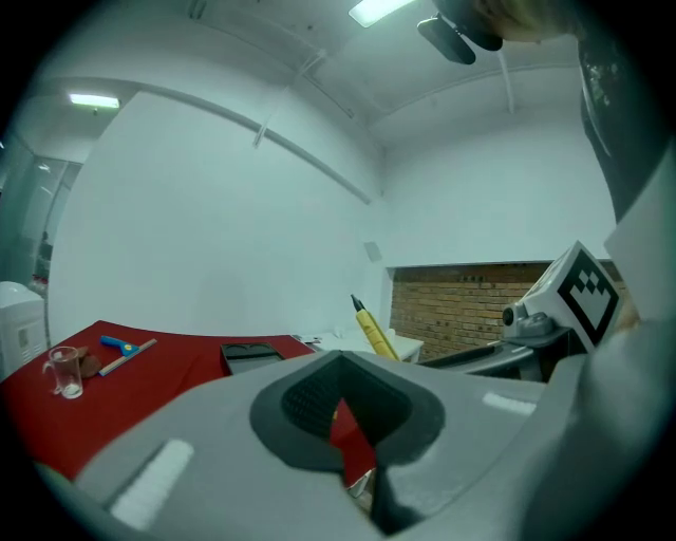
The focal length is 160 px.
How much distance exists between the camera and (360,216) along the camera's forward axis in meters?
1.661

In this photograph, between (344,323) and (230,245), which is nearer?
(230,245)

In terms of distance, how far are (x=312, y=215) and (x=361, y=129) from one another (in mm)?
1545

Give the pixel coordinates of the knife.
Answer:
[373,330]

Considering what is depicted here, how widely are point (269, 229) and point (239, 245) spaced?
0.228 m

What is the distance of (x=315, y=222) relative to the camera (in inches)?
49.22

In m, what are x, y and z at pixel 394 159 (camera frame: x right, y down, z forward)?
(0.711, -1.501, 1.800)

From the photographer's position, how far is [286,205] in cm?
107.6

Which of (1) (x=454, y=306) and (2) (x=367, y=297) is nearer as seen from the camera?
(1) (x=454, y=306)

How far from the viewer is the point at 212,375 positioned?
0.398 m

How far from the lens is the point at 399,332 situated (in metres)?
1.581

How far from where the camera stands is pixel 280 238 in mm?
1041

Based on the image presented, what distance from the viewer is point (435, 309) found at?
1.377 metres

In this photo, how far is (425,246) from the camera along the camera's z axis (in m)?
1.396

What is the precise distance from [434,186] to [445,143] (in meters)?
0.619

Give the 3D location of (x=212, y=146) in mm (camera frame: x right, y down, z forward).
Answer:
(-812, -800, 691)

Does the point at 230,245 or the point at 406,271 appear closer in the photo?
the point at 230,245

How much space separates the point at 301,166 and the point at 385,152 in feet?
4.868
